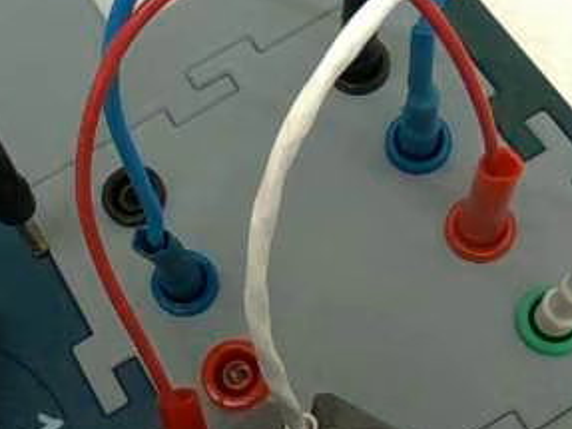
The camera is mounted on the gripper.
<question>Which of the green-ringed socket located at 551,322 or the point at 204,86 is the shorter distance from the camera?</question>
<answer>The green-ringed socket located at 551,322</answer>
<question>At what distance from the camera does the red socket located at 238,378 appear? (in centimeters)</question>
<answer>15.7 centimeters</answer>
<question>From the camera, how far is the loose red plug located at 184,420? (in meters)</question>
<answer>0.148 meters</answer>
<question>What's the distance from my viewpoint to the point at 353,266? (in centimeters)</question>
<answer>16.7 centimeters</answer>
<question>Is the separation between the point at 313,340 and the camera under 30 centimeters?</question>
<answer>Yes</answer>
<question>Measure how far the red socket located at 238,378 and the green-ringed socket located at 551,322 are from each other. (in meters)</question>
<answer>0.058 meters</answer>
